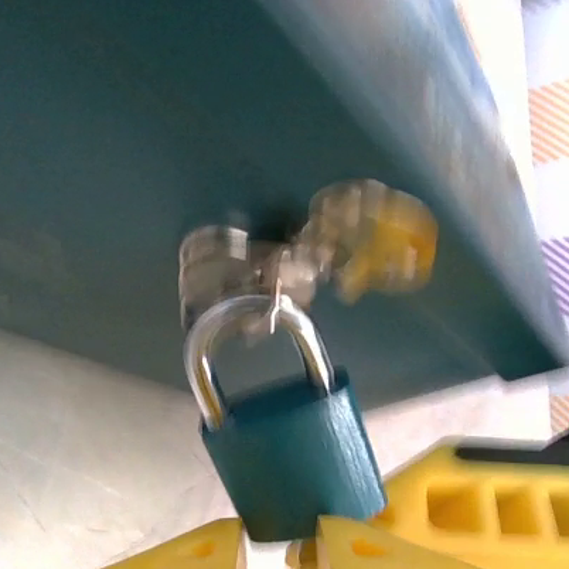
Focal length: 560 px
* **the padlock real width (centimeters):** 2.4
* **lens-to-silver shackle distance (centimeters):** 7.7
* **the padlock camera range (centimeters):** 8.3
